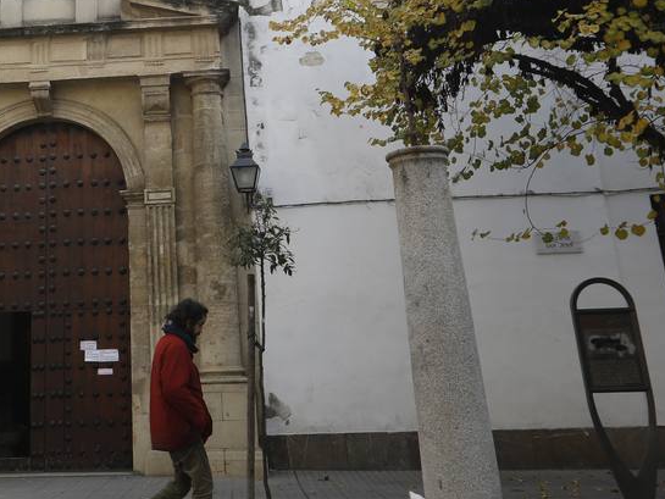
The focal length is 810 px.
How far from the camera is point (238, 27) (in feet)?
37.4

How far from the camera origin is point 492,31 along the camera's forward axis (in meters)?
8.22

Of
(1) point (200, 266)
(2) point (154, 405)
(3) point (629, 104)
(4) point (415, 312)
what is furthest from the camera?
(1) point (200, 266)

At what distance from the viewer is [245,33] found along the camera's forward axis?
37.5 ft

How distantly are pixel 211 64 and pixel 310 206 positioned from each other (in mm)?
2411

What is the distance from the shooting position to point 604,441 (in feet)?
26.9

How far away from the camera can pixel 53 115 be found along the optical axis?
11026mm

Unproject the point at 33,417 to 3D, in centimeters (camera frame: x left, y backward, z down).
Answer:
(394, -1055, 218)

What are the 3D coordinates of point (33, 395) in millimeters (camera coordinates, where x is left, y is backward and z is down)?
(3953, -10567, 1908)

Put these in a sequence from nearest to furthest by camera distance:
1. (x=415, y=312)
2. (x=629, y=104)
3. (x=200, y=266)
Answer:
1. (x=415, y=312)
2. (x=629, y=104)
3. (x=200, y=266)

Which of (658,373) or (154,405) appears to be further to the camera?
(658,373)

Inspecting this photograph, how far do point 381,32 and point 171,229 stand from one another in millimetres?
4526

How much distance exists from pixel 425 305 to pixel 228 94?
7550 mm

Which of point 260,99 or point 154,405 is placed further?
point 260,99

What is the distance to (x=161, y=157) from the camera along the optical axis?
35.5 ft

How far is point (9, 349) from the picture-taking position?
36.3 ft

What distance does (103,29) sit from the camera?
35.6ft

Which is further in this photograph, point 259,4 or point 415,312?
point 259,4

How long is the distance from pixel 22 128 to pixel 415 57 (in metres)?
7.01

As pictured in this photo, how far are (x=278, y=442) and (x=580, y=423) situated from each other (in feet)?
12.0

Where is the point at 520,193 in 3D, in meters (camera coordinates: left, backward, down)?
(-2.38, -11.26, -0.80)

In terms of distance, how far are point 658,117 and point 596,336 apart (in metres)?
2.64

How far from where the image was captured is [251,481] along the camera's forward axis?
25.1 ft
